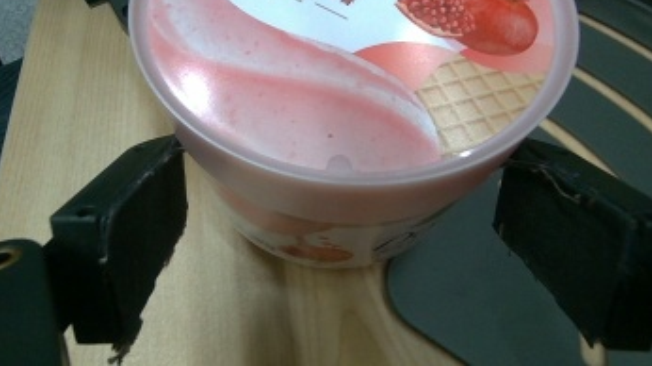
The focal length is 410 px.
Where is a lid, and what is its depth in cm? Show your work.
Position in the image: (355, 40)
Edges: (134, 47), (575, 47)
Span in the image = 575 - 134 = 441 px
Physical span ≈ 8.0 cm
Depth = focal length * physical span / span in the image = 410 * 8.0 / 441 = 7.4 cm
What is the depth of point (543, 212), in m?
0.077
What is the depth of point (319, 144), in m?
0.064
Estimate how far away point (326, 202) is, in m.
0.067
